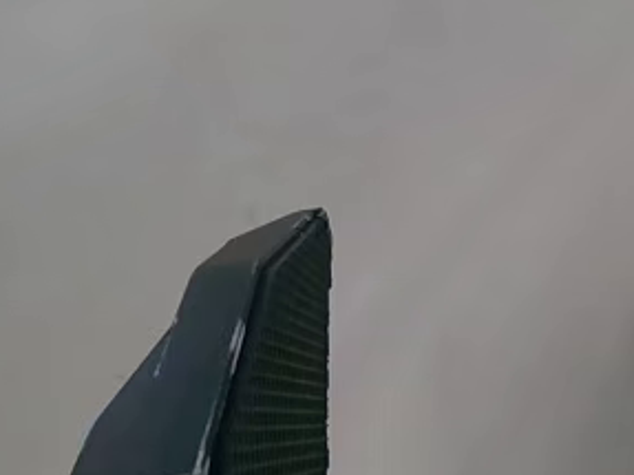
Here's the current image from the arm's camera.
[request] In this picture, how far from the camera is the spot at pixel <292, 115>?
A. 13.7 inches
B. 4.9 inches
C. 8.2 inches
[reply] C. 8.2 inches
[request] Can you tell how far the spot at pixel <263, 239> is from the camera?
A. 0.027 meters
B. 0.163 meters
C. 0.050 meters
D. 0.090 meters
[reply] D. 0.090 meters
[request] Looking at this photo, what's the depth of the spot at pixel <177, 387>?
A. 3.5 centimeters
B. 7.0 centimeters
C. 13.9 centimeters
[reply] B. 7.0 centimeters
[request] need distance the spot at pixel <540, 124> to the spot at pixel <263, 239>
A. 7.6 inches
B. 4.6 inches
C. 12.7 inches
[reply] B. 4.6 inches
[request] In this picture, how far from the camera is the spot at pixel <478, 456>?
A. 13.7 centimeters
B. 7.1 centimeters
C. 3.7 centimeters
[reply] A. 13.7 centimeters
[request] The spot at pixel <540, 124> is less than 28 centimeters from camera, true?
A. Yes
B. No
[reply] A. Yes
